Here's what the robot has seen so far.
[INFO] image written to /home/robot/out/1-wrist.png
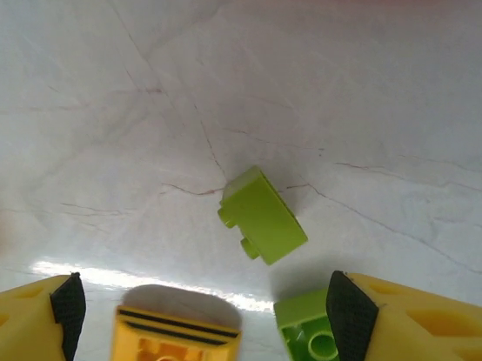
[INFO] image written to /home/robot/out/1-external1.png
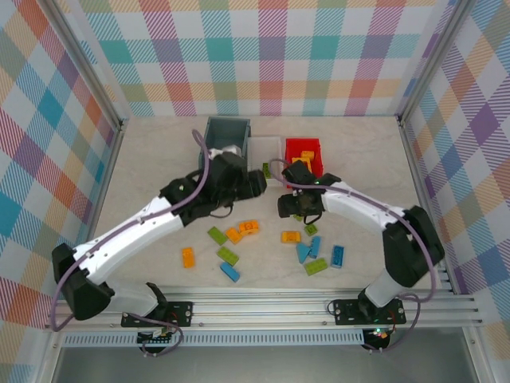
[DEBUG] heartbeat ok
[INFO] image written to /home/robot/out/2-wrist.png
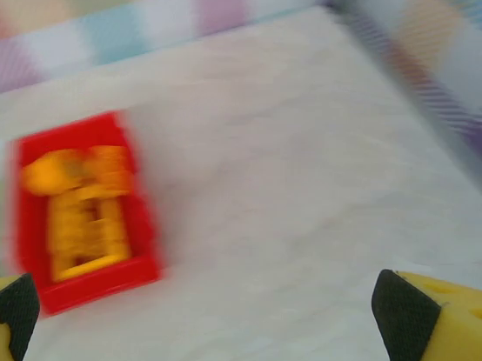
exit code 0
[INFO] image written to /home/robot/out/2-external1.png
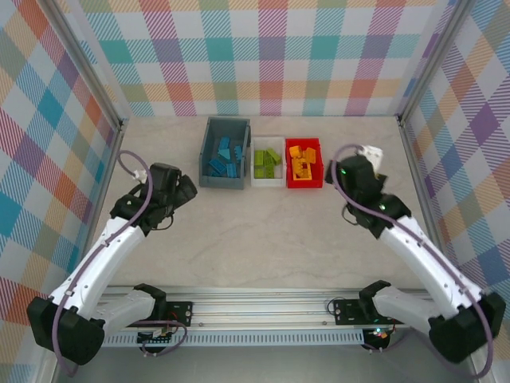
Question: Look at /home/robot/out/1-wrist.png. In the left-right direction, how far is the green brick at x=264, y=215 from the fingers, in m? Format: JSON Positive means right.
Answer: {"right_m": 0.023}

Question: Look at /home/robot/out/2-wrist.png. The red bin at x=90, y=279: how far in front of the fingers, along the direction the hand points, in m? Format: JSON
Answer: {"value_m": 0.161}

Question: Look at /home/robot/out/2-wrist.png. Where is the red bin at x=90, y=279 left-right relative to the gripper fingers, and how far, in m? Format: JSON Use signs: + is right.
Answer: {"right_m": -0.100}

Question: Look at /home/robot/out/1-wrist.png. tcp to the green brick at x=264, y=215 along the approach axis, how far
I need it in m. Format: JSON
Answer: {"value_m": 0.041}

